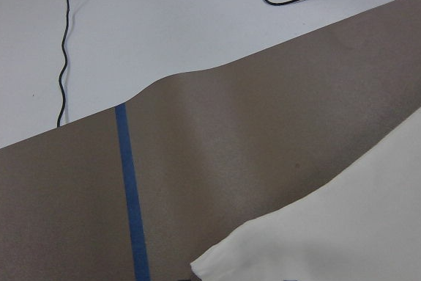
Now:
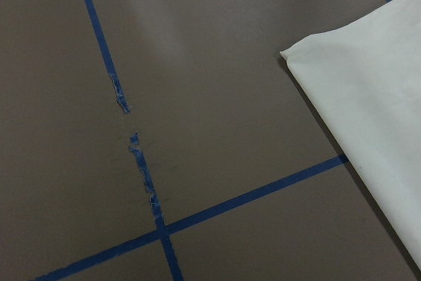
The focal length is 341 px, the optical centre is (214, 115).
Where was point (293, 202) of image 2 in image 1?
out of view
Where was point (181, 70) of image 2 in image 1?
out of view
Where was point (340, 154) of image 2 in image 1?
out of view
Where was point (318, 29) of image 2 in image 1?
out of view
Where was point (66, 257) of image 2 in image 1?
out of view
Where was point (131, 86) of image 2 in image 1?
out of view
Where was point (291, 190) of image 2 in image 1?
out of view
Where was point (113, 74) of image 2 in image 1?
out of view
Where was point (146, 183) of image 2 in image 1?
out of view
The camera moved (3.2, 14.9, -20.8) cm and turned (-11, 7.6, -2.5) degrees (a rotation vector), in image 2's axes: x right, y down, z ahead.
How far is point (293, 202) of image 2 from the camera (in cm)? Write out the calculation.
Match in image 1: out of view, so can't triangulate
Depth ≈ 36.9 cm
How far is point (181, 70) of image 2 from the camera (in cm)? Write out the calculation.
Match in image 1: out of view, so can't triangulate
Depth ≈ 43.2 cm
